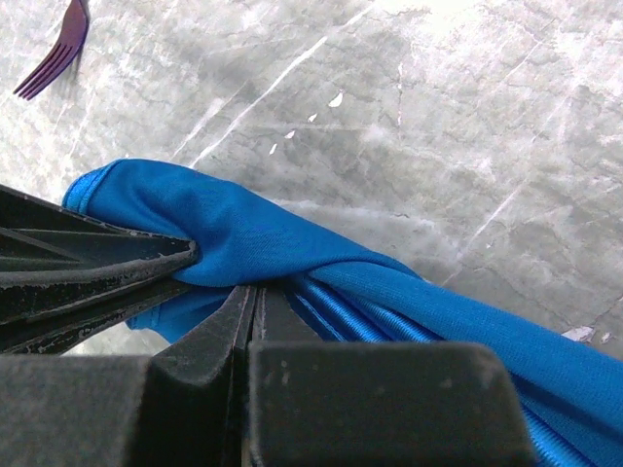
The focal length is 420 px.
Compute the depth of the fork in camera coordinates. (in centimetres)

23.4 centimeters

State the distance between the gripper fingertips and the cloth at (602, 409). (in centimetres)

10.0 centimeters

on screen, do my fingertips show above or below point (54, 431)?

above

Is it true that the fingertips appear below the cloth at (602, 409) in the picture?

nope

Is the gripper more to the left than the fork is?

nope

